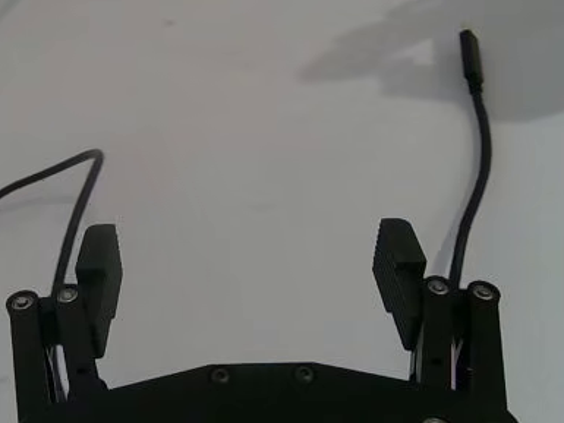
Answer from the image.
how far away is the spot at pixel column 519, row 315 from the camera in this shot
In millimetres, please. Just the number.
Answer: 234
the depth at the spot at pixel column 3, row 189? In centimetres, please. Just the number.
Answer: 35.4
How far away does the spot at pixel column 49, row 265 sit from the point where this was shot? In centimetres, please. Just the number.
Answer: 31.1
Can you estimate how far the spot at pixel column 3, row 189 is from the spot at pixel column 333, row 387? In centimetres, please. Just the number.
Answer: 31.1
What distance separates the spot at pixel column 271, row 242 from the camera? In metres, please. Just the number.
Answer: 0.282
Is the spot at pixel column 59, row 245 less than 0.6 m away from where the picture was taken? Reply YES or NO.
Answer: YES.
